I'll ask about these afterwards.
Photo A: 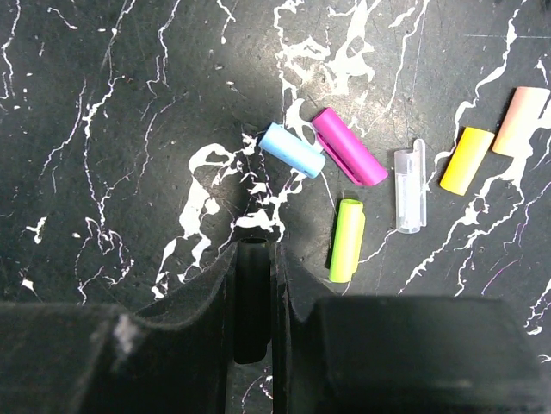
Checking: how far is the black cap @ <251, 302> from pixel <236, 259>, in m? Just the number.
0.015
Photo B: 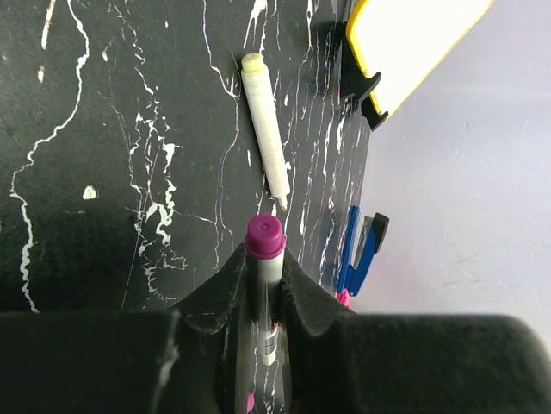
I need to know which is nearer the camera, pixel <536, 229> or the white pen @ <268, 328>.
white pen @ <268, 328>
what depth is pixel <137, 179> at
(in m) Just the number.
0.116
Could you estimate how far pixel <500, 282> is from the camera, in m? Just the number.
0.603
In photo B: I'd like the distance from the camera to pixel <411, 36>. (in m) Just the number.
0.323
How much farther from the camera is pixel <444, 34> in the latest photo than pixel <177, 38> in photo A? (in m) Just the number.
0.246
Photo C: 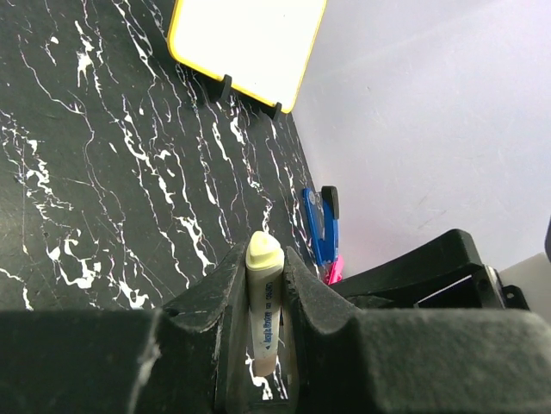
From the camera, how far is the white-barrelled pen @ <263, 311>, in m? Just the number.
0.134
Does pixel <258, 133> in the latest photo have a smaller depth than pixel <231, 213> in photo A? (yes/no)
no
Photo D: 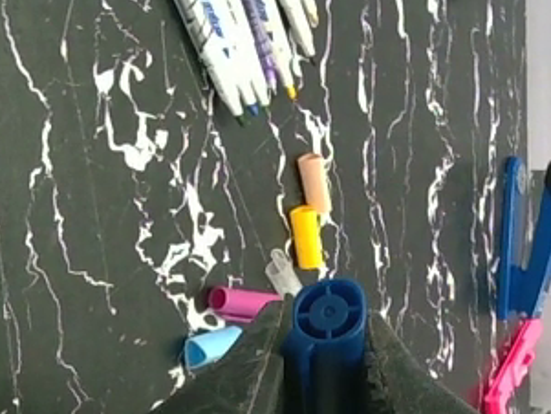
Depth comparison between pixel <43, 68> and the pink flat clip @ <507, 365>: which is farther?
pink flat clip @ <507, 365>
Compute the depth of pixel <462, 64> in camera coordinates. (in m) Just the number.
0.553
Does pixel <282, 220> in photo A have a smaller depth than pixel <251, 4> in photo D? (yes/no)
yes
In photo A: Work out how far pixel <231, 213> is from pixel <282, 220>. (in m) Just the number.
0.026
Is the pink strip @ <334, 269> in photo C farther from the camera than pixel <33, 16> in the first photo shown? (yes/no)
yes
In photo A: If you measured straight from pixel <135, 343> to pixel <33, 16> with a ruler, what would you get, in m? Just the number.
0.173
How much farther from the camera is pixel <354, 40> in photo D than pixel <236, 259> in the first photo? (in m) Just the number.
0.293
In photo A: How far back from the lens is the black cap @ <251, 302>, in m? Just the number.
0.118
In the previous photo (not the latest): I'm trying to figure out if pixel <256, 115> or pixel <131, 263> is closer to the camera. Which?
pixel <131, 263>
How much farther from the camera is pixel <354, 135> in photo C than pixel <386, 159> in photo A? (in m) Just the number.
0.531
